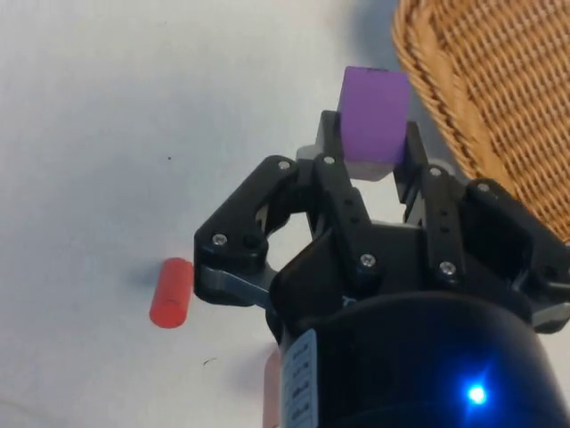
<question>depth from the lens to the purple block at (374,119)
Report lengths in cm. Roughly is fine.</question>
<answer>I'd say 21 cm.</answer>
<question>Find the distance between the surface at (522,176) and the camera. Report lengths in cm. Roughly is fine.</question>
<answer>The surface at (522,176) sits about 43 cm away.</answer>
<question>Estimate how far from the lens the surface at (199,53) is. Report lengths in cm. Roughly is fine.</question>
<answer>38 cm.</answer>
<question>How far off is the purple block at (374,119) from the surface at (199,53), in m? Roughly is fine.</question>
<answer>Around 0.21 m, point to point.</answer>
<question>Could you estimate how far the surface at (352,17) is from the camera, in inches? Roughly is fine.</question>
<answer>Maybe 14 in.</answer>
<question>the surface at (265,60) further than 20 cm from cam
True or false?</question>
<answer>true</answer>
